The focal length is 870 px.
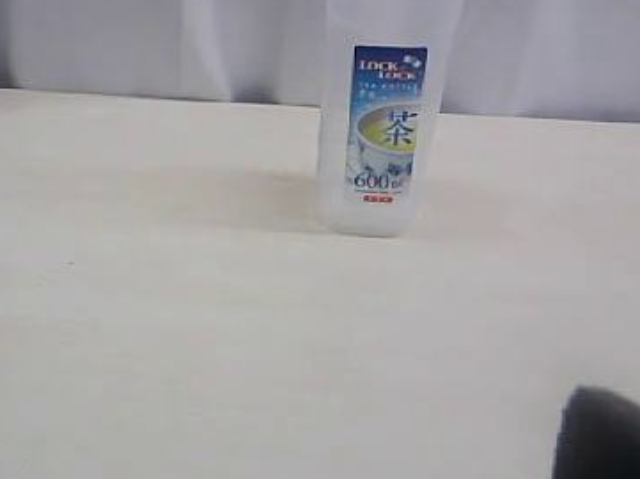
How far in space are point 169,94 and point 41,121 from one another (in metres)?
0.102

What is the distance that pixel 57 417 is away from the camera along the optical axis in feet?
1.239

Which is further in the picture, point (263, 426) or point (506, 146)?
point (506, 146)

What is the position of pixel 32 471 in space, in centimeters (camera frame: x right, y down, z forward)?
(-11.8, 9.5, 35.1)

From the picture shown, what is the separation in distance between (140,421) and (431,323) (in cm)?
16.2

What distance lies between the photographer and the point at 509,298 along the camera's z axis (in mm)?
484

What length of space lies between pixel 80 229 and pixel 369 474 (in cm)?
24.0

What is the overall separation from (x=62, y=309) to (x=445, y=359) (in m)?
0.196

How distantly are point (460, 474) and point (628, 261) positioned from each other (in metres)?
0.213

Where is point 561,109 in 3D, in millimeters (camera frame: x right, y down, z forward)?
(184, -100, 694)

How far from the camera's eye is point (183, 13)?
63.6 cm

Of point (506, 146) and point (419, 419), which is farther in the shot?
point (506, 146)

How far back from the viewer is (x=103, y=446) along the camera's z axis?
1.201 feet

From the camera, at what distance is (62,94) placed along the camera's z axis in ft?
2.202

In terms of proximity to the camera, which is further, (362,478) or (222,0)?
(222,0)

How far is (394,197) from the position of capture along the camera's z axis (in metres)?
0.511

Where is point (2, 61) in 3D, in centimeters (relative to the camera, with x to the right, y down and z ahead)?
(-24.7, -13.9, 66.6)

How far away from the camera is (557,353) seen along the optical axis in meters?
0.447

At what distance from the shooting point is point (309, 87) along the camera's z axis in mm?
676

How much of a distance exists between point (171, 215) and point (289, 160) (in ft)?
0.358

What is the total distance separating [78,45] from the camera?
0.654m
